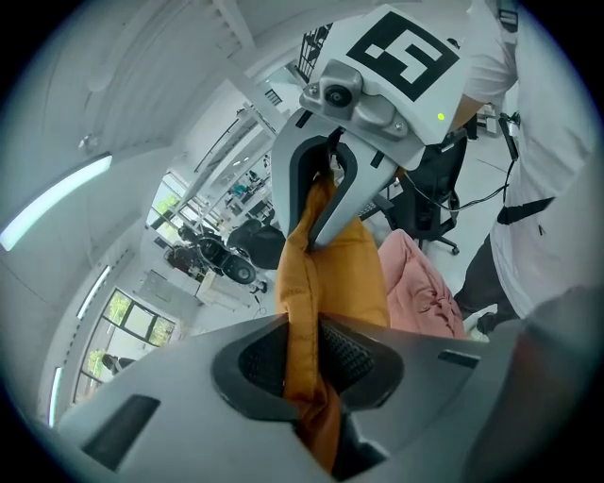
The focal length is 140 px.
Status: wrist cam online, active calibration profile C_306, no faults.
- how far is it the spot at (189, 126) to the seat at pixel (424, 294)
I need it in metres.
= 3.22
- So how far away from us is the seat at pixel (424, 294) in this picture (metres)?
= 0.32
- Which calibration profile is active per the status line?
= The active calibration profile is C_306.
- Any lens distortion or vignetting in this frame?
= Yes, it has strong fisheye distortion and the corners are black.
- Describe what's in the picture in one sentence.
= Two grippers hold a piece of orange-brown fabric in a bright white indoor workspace, with pink fabric, an office chair and a person in a white top nearby.
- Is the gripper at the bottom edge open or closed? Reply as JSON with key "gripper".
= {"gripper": "closed"}
